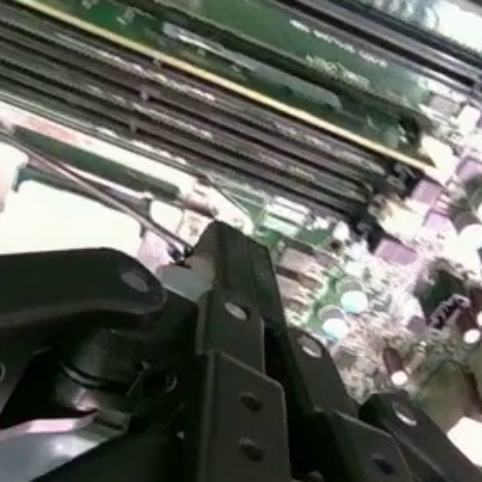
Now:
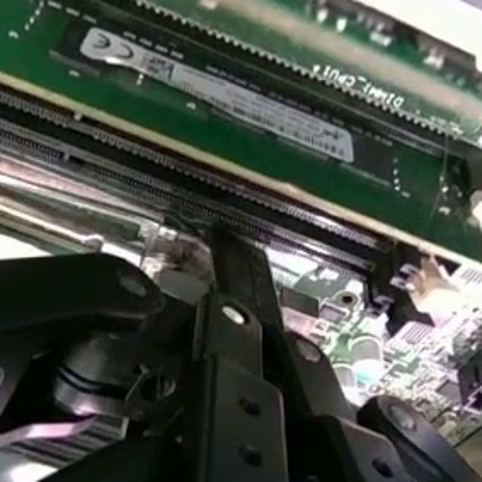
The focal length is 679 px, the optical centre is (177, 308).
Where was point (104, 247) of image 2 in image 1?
[152, 205]
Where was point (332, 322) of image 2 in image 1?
[323, 266]
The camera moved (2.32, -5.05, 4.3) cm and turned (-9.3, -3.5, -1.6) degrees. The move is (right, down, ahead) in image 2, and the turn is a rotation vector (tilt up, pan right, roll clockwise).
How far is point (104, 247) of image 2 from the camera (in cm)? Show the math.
Match in image 1: (152, 205)
Lens distortion: small
Without the rotation = (152, 205) rotated by (9.3, 3.5, 1.6) degrees = (198, 88)
Disparity in y = 88 - 247 = -159 px
Pixels from centre = 88 - 308 = -220 px
Depth = (focal length · move down - pixels from centre · move ahead) / disparity = (679 · (-5.05) - (-220) · 4.3) / (-159) = (-3428.95 - (-946)) / (-159) = -2482.95 / (-159) = 15.6 cm
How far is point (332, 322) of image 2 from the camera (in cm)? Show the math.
Match in image 1: (323, 266)
Lens distortion: small
Without the rotation = (323, 266) rotated by (9.3, 3.5, 1.6) degrees = (374, 157)
Disparity in y = 157 - 322 = -165 px
Pixels from centre = 157 - 308 = -151 px
Depth = (focal length · move down - pixels from centre · move ahead) / disparity = (679 · (-5.05) - (-151) · 4.3) / (-165) = (-3428.95 - (-649.3)) / (-165) = -2779.65 / (-165) = 16.8 cm
